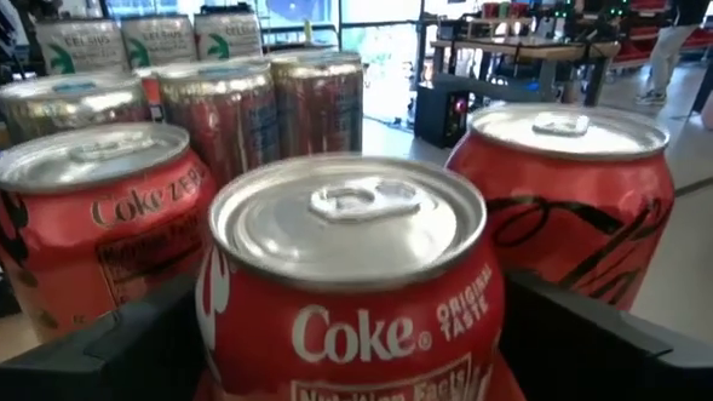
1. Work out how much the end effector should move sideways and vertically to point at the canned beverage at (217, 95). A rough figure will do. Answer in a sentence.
Lining up the fingers on the canned beverage at (217, 95) means moving them 56 mm left and 44 mm up.
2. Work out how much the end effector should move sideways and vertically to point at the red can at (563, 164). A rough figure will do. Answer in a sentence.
Lining up the fingers on the red can at (563, 164) means moving them 53 mm right and 31 mm up.
